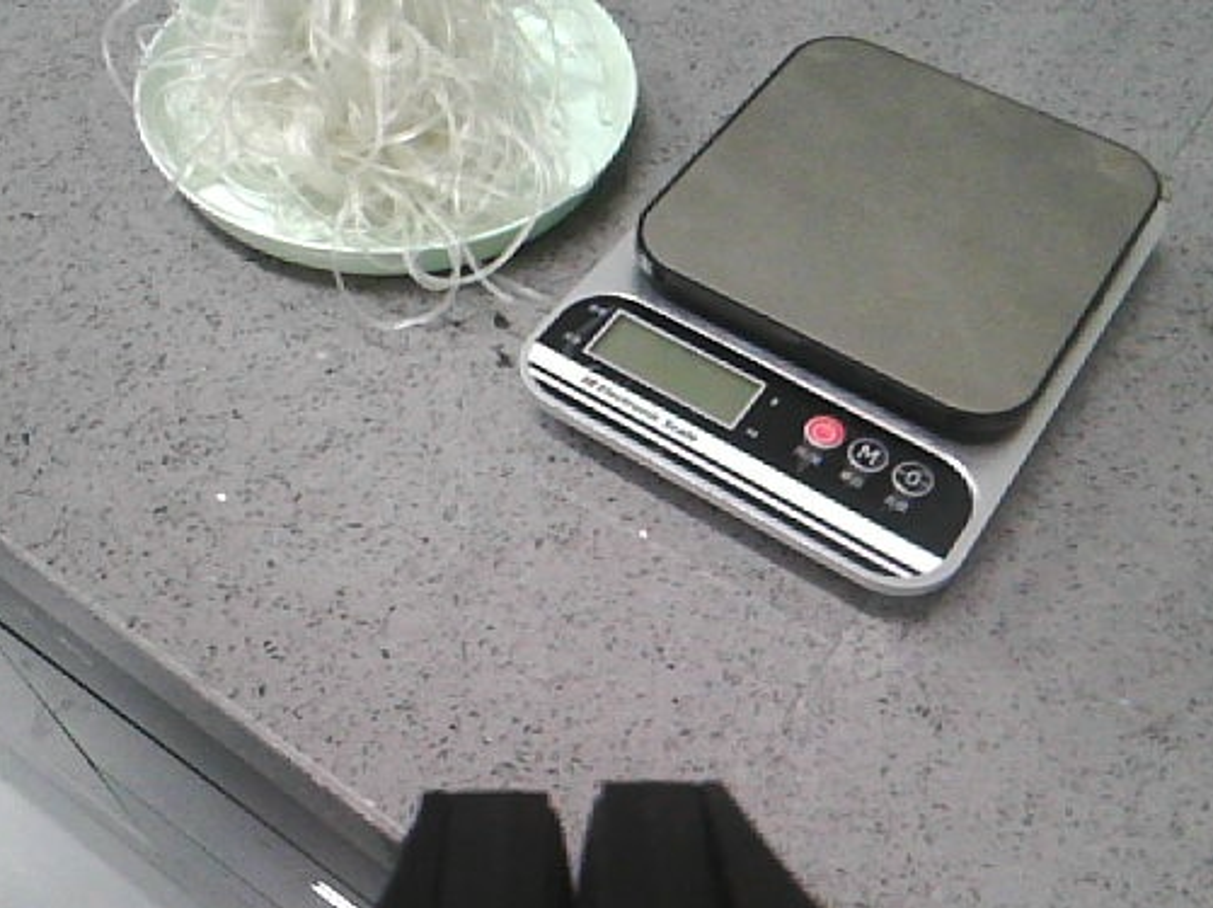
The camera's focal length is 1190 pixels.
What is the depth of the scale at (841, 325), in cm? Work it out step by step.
Real size ≈ 14.1 cm
Edge pixels: (673, 180), (1055, 410)
Apparent size = √((1055 − 673)² + (410 − 180)²) = 446 px
Distance from the camera = focal length × real size ÷ apparent size = 1190 × 14.1 ÷ 446 = 37.6 cm
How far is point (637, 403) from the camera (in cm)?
36.4
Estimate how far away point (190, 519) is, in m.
0.361
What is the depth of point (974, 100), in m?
0.422
